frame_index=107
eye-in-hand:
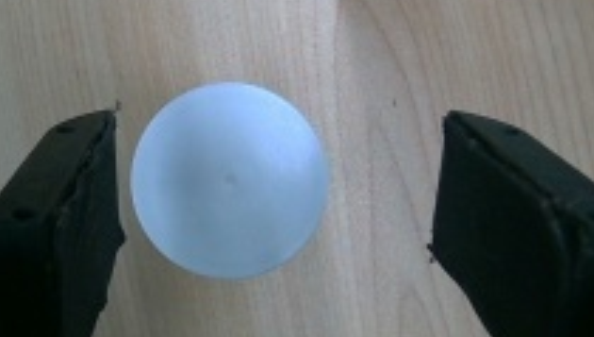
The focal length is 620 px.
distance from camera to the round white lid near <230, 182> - 12.5 centimetres
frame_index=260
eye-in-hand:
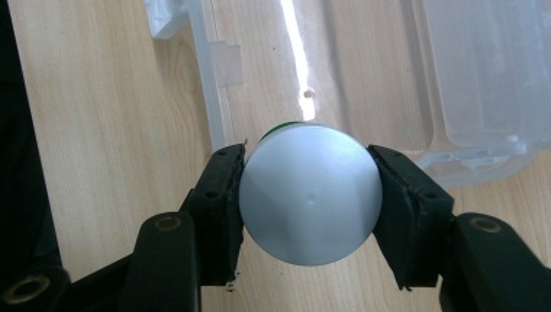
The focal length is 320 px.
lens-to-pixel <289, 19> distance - 26.6 centimetres
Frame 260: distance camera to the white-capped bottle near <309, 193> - 8.6 centimetres
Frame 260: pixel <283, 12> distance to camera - 26.6 centimetres
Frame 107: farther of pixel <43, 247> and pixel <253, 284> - Pixel <253, 284>
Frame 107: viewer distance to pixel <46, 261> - 6.9 centimetres
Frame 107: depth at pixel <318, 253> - 18.2 centimetres
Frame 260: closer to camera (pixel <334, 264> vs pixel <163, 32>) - Pixel <163, 32>
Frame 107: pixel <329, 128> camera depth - 17.9 centimetres
